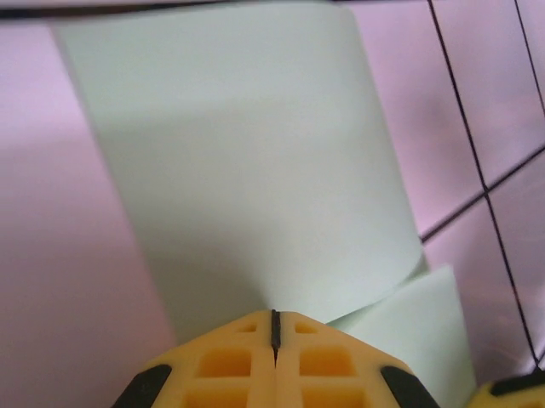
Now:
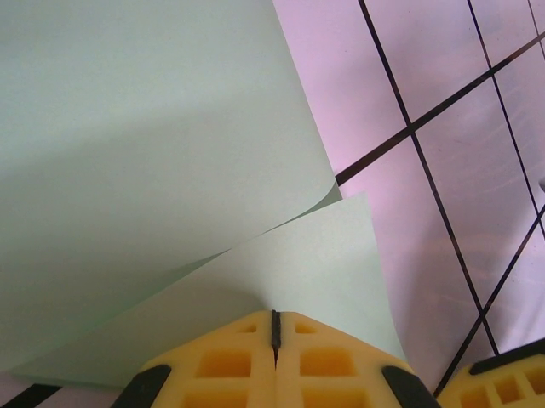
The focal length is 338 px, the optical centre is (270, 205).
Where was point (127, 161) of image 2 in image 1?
[298, 210]
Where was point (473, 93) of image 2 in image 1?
[536, 162]
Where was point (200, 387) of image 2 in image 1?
on the gripper
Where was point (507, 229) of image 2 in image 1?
out of view
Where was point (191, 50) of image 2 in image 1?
[341, 127]
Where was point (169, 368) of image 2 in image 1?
on the gripper
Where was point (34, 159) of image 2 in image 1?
[246, 206]
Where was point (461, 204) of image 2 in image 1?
[523, 261]
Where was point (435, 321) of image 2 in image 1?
[498, 364]
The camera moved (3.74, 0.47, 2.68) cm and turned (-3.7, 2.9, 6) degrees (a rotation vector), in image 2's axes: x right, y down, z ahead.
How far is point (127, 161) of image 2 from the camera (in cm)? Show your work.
Match in image 1: (298, 210)
Lens distortion: small
Without the rotation = (298, 210) rotated by (3.7, -2.9, -6) degrees = (280, 186)
Shift in x = 280 - 127 = 153 px
Pixels from centre = 280 - 270 = 10 px
Depth = (focal length * move right - pixels from centre * move ahead) / shift = (338 * 3.74 - 10 * 2.68) / 153 = (1264.12 - 26.8) / 153 = 1237.32 / 153 = 8.1 cm
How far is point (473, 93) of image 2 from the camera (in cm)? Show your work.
Match in image 1: (536, 162)
Lens distortion: small
Without the rotation = (536, 162) rotated by (3.7, -2.9, -6) degrees = (506, 116)
Shift in x = 506 - 473 = 33 px
Pixels from centre = 506 - 270 = 236 px
Depth = (focal length * move right - pixels from centre * move ahead) / shift = (338 * 3.74 - 236 * 2.68) / 33 = (1264.12 - 632.48) / 33 = 631.64 / 33 = 19.1 cm
